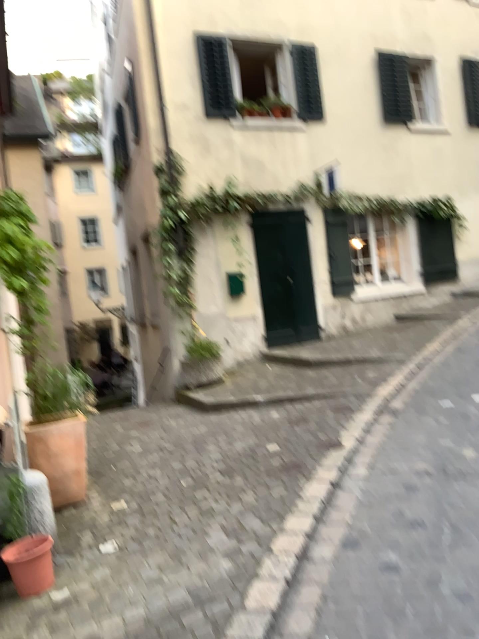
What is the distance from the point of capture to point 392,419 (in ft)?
15.0

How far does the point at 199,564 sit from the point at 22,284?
243 centimetres

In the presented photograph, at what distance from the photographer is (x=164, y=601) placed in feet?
8.11

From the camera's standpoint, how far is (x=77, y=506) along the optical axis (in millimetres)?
3895

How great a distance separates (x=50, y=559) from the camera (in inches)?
113

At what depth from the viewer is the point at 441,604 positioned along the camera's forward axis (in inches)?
85.8

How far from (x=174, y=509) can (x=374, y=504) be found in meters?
1.29

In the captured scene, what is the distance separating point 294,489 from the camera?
11.4 feet

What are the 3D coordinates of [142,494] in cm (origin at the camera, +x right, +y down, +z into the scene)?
(-72, 129, 392)

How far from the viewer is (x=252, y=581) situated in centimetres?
249

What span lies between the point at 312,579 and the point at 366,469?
1281 mm

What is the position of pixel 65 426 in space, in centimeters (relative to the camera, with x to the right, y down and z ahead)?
(-128, 80, 392)

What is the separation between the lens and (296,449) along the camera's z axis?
4.20 metres

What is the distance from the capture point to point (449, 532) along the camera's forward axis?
107 inches

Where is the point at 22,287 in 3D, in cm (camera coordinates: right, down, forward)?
(-164, -23, 403)
